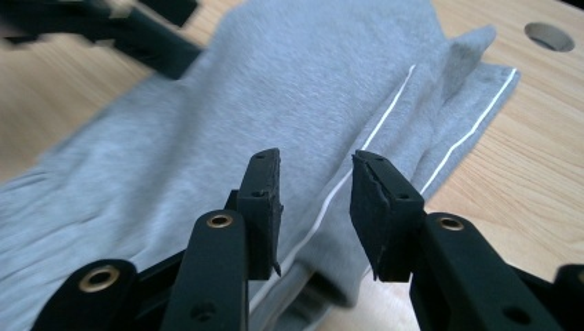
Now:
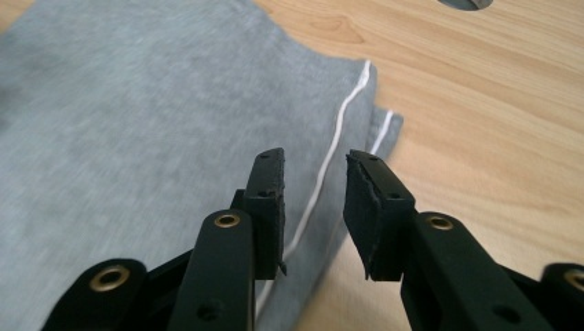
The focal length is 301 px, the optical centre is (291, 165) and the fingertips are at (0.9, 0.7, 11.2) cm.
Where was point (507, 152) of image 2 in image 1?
[580, 138]
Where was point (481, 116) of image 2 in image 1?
[562, 115]
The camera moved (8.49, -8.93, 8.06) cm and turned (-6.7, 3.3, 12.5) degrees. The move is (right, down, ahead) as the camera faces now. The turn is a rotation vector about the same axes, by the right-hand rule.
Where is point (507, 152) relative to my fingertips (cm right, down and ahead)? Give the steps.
Match in image 1: (580, 138)
Lens distortion: small
With the camera's turn undone = (580, 138) rotated by (6.7, -3.3, -12.5) degrees = (540, 45)
Parallax in y = 45 - 152 = -107 px
Pixels from centre = 45 - 165 = -120 px
Depth = (focal length * move down - pixels from centre * move ahead) / parallax = (301 * (-8.93) - (-120) * 8.06) / (-107) = (-2687.93 - (-967.2)) / (-107) = -1720.73 / (-107) = 16.1 cm
Right of the camera = (x - centre x) * depth / focal length = (507 - 291) * 16.1 / 301 = 11.6 cm
Down from the camera = (y - centre y) * depth / focal length = (152 - 165) * 16.1 / 301 = -0.7 cm
From the fingertips = (right, down, depth) - fingertips = (11.6, -0.7, 16.1) - (0.9, 0.7, 11.2) = (10.7, -1.4, 4.9) cm
If I closed now, would that point be between the fingertips? no
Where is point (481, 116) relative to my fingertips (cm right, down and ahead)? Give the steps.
Match in image 1: (562, 115)
Lens distortion: small
With the camera's turn undone = (562, 115) rotated by (6.7, -3.3, -12.5) degrees = (521, 26)
Parallax in y = 26 - 116 = -90 px
Pixels from centre = 26 - 165 = -139 px
Depth = (focal length * move down - pixels from centre * move ahead) / parallax = (301 * (-8.93) - (-139) * 8.06) / (-90) = (-2687.93 - (-1120.34)) / (-90) = -1567.59 / (-90) = 17.4 cm
Right of the camera = (x - centre x) * depth / focal length = (481 - 291) * 17.4 / 301 = 11.0 cm
Down from the camera = (y - centre y) * depth / focal length = (116 - 165) * 17.4 / 301 = -2.8 cm
From the fingertips = (right, down, depth) - fingertips = (11.0, -2.8, 17.4) - (0.9, 0.7, 11.2) = (10.1, -3.5, 6.2) cm
If I closed now, would that point be between the fingertips? no
